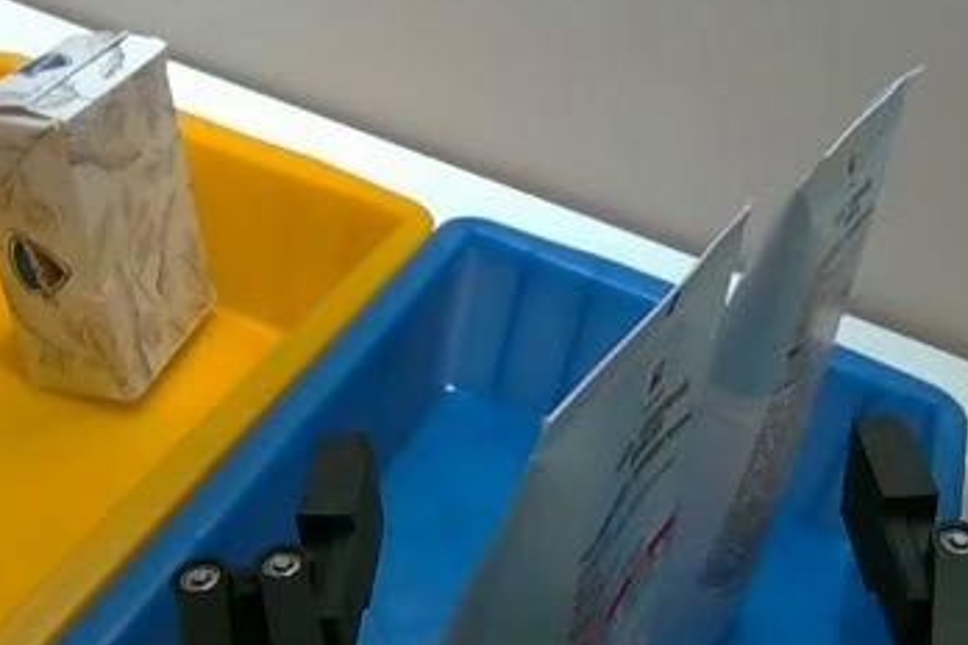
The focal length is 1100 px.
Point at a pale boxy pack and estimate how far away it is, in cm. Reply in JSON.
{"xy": [68, 143], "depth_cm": 28.2}
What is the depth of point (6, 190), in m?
0.294
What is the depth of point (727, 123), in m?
0.487
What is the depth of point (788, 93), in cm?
46.9
